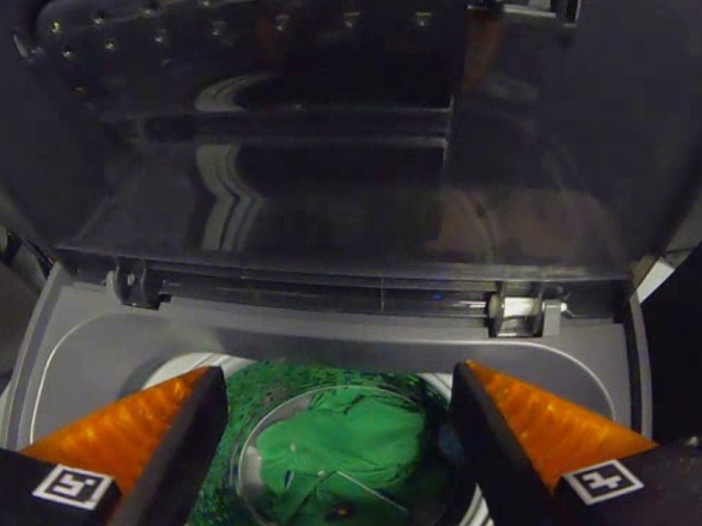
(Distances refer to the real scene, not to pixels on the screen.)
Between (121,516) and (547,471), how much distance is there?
0.09 m

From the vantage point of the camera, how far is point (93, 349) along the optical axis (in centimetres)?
26.9

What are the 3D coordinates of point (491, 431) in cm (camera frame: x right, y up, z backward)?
(3.8, -5.4, -11.6)

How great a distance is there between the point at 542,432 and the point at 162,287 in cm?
22.3

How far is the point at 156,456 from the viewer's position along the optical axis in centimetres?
9.8

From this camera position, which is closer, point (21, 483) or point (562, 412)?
point (21, 483)

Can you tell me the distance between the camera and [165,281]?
0.26 m

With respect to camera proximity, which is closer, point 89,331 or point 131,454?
point 131,454

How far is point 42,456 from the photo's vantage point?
3.33 inches

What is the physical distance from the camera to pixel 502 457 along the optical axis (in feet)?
0.34

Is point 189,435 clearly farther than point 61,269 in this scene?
No

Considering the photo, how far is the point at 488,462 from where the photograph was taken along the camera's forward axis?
0.12 meters

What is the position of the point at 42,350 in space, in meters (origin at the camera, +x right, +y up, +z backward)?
(-0.200, -0.075, -0.251)

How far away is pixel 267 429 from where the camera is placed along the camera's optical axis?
272 mm

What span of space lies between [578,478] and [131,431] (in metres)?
0.11

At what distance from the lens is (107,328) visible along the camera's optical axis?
269 mm

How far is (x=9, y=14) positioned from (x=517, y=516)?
24.0 centimetres

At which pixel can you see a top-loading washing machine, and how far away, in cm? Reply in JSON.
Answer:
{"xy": [92, 346], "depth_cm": 26.8}
